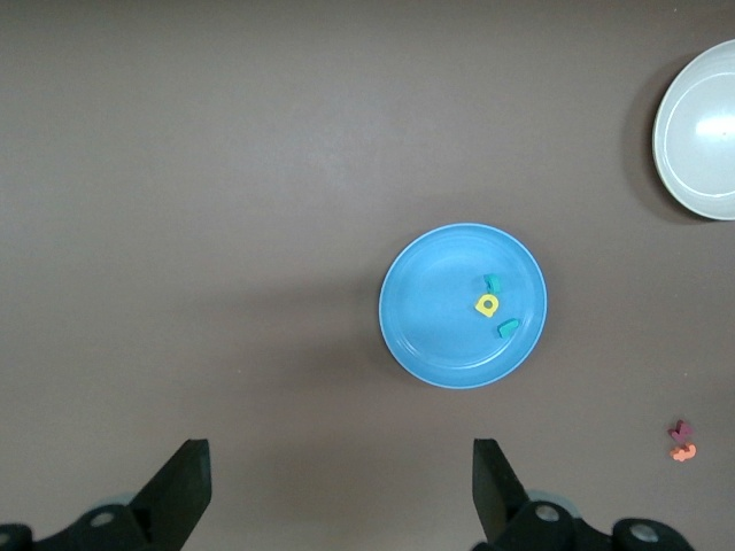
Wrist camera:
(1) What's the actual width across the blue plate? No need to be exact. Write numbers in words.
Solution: twenty centimetres
